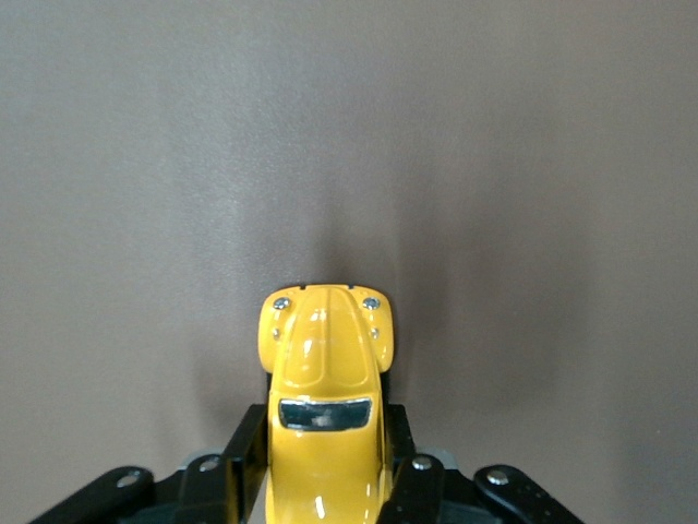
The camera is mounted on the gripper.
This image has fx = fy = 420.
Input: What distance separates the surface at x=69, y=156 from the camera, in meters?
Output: ~0.148 m
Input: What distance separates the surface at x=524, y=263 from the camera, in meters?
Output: ~0.157 m
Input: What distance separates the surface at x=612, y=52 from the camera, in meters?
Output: ~0.149 m
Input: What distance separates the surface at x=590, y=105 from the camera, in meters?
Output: ~0.151 m
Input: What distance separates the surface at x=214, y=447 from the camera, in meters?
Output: ~0.162 m
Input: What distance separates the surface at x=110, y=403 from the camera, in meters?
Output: ~0.159 m
